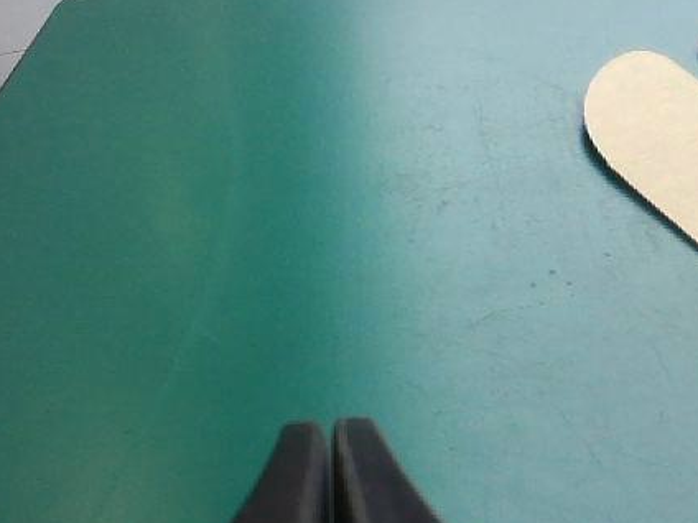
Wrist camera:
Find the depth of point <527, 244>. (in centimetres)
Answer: roughly 41.5 cm
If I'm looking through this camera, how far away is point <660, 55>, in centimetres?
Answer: roughly 53.8 cm
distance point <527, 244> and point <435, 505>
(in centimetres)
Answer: roughly 15.9 cm
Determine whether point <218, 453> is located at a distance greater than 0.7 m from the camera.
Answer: no
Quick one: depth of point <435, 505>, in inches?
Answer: roughly 12.1 in
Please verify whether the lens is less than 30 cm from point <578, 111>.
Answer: no
